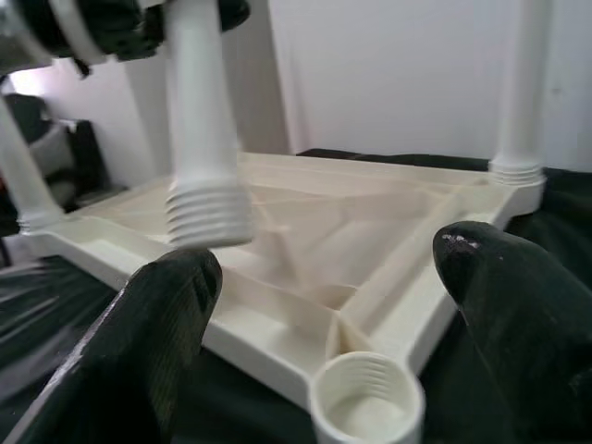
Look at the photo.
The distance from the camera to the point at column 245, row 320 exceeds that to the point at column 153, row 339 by 8 in.
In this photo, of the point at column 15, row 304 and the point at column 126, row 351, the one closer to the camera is the point at column 126, row 351.
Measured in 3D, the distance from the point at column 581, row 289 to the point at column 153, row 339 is 3 in.
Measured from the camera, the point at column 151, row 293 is 3 in away.
